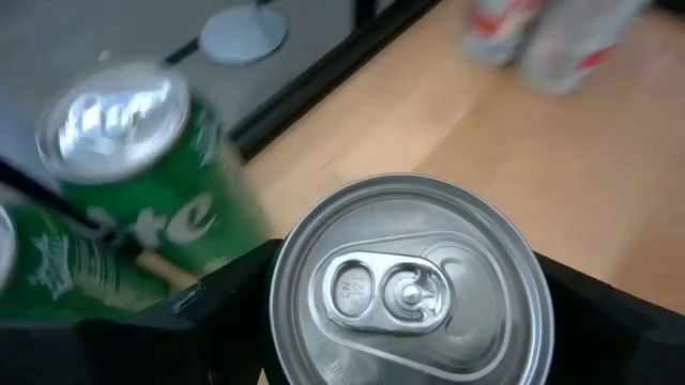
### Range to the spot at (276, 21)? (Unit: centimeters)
168 centimeters

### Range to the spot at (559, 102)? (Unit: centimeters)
29 centimeters

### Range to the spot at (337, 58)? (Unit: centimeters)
30 centimeters

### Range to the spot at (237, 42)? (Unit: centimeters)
161 centimeters

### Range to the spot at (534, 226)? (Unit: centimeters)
24 centimeters

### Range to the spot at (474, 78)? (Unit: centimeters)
30 centimeters

